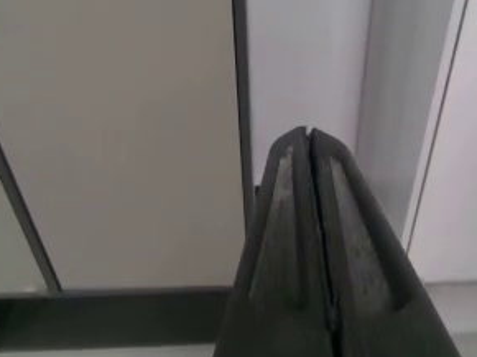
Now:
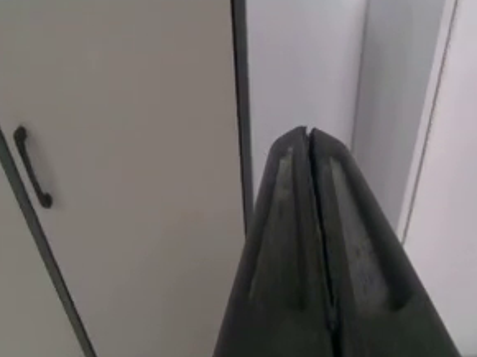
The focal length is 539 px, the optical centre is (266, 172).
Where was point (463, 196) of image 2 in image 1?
out of view
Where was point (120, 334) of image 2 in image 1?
[82, 238]
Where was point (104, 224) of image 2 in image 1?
[50, 63]
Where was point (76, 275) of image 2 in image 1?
[19, 146]
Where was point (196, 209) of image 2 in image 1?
[171, 40]
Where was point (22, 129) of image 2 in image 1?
out of view
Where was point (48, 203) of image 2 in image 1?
out of view
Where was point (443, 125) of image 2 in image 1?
out of view
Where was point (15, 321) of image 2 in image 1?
out of view
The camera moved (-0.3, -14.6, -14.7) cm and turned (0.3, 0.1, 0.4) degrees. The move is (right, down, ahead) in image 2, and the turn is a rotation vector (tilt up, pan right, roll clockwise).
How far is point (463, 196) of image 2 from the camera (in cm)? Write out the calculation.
Same point in image 1: out of view, so can't triangulate
Depth ≈ 58.1 cm
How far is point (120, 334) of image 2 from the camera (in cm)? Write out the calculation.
Same point in image 1: (82, 238)
Lens distortion: small
Corrected for the turn = (82, 238) rotated by (-0.3, -0.1, -0.4) degrees = (81, 242)
Shift in y = 242 − 334 = -92 px
Pixels from centre = 242 − 172 = 70 px
Depth = (focal length × move down − pixels from centre × move ahead) / shift = (539 × (-14.6) − 70 × (-14.7)) / (-92) = (-7869.4 − (-1029)) / (-92) = -6840.4 / (-92) = 74.4 cm
